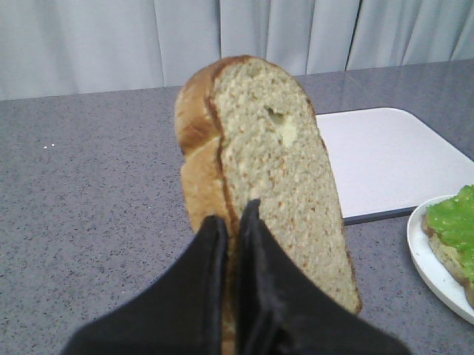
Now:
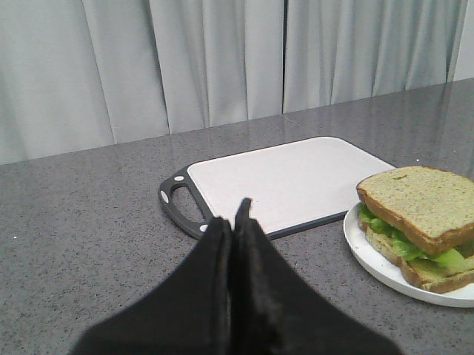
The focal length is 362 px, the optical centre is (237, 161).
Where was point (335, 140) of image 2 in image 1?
[403, 114]
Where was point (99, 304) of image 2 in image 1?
[145, 273]
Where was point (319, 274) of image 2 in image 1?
[373, 279]
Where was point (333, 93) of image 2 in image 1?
[407, 52]
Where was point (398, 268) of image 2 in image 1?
[462, 288]
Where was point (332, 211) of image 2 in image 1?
[394, 206]
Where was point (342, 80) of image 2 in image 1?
[420, 38]
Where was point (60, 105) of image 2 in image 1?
[112, 40]
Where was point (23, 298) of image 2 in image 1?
[72, 254]
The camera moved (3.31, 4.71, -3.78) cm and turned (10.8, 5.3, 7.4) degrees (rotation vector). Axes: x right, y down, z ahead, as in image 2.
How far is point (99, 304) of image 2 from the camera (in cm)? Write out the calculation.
Match in image 1: (145, 273)
Lens distortion: small
Without the rotation = (145, 273) rotated by (-10.8, -5.3, -7.4) degrees = (121, 373)
Parallax in y = 373 - 304 = 69 px
Pixels from centre = 373 - 161 = 212 px
Depth = (focal length * move down - pixels from centre * move ahead) / parallax = (362 * 4.71 - 212 * (-3.78)) / 69 = (1705.02 - (-801.36)) / 69 = 2506.38 / 69 = 36.3 cm
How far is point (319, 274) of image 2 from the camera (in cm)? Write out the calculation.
Match in image 1: (373, 279)
Lens distortion: small
Without the rotation = (373, 279) rotated by (-10.8, -5.3, -7.4) degrees = (364, 337)
Parallax in y = 337 - 274 = 63 px
Pixels from centre = 337 - 161 = 176 px
Depth = (focal length * move down - pixels from centre * move ahead) / parallax = (362 * 4.71 - 176 * (-3.78)) / 63 = (1705.02 - (-665.28)) / 63 = 2370.3 / 63 = 37.6 cm
